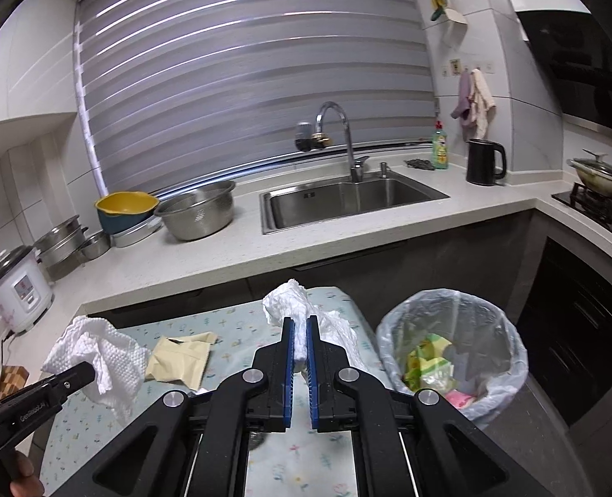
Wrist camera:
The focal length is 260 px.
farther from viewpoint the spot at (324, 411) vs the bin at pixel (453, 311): bin at pixel (453, 311)
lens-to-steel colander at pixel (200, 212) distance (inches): 26.0
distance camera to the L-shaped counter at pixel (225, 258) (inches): 22.5
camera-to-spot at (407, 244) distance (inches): 24.2
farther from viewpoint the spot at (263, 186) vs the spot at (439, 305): spot at (263, 186)
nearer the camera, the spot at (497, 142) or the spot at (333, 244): spot at (333, 244)
